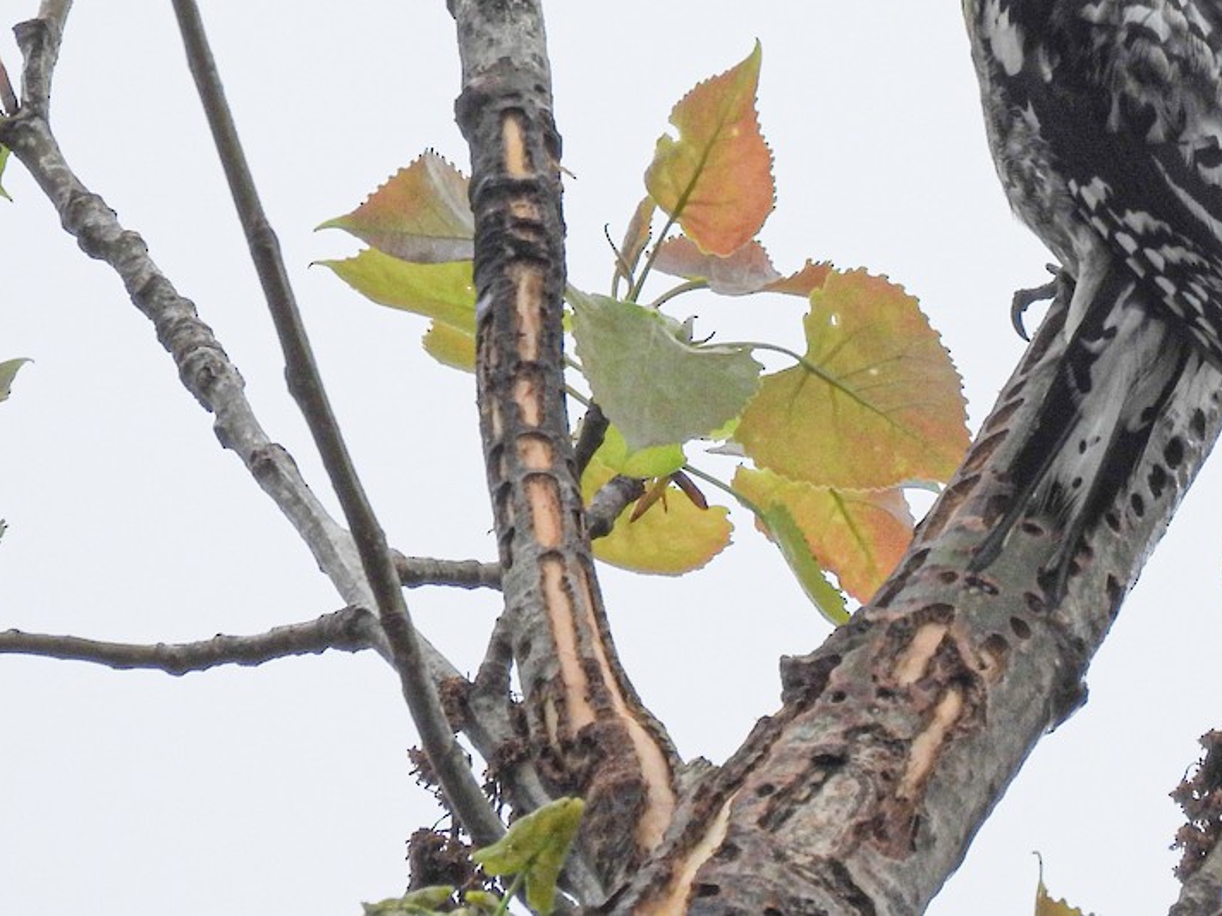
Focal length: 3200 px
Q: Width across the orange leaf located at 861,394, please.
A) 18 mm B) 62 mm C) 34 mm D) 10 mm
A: C
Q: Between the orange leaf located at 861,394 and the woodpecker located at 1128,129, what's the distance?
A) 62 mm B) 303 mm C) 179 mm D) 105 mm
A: C
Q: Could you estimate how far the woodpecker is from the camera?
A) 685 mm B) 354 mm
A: A
